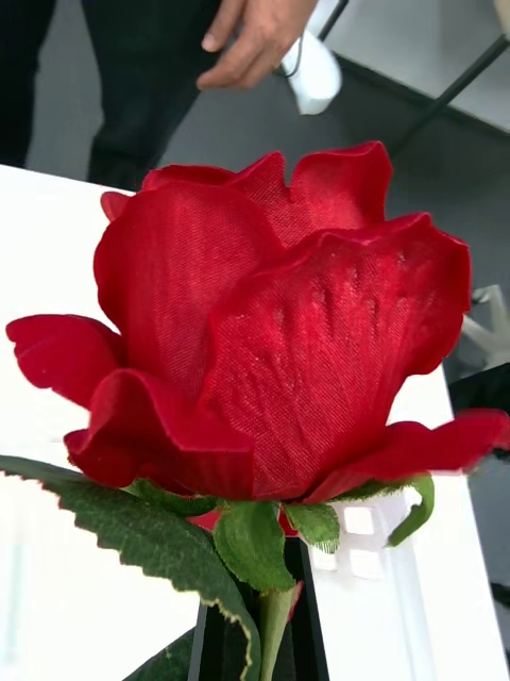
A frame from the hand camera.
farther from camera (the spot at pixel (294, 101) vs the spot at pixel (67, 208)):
The spot at pixel (294, 101).
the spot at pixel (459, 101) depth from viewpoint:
2.09 m.
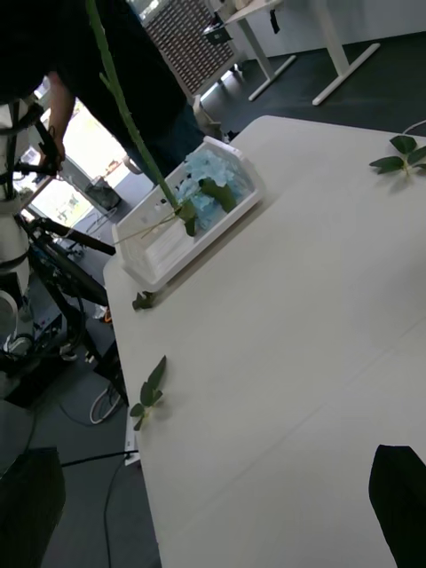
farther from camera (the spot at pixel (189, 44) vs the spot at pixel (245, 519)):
The spot at pixel (189, 44).
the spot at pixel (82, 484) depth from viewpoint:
1.73 m.
